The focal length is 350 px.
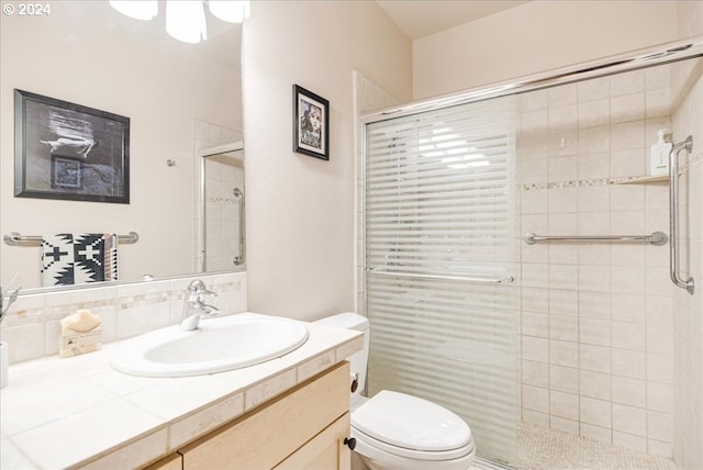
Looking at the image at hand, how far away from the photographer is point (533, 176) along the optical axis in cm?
223

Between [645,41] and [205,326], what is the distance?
2675 millimetres

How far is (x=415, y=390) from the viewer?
1.92 metres

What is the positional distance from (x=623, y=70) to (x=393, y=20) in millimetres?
1616

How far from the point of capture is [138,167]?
104cm

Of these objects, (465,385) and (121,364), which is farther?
(465,385)

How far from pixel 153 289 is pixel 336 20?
167 centimetres

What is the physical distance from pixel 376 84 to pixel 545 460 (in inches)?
93.0

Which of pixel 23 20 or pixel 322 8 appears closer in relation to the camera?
pixel 23 20

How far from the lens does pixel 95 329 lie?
2.85 ft

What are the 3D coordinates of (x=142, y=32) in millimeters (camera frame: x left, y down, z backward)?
(634, -614, -1058)

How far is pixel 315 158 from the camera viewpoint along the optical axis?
173 centimetres

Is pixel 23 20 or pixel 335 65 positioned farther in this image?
pixel 335 65

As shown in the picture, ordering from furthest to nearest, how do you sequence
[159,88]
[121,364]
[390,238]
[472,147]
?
[390,238]
[472,147]
[159,88]
[121,364]

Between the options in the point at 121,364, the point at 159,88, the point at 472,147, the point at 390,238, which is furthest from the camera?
the point at 390,238

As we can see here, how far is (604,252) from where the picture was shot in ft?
6.67

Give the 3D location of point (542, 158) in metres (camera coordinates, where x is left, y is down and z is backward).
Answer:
(-1.21, -0.48, -2.21)

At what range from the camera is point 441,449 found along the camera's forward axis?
3.94ft

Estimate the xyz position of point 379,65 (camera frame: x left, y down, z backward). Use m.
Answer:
(-0.19, -1.12, -2.31)

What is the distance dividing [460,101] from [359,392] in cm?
148

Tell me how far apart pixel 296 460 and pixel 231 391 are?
290mm

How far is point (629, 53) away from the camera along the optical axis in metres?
1.33

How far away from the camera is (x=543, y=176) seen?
86.7 inches
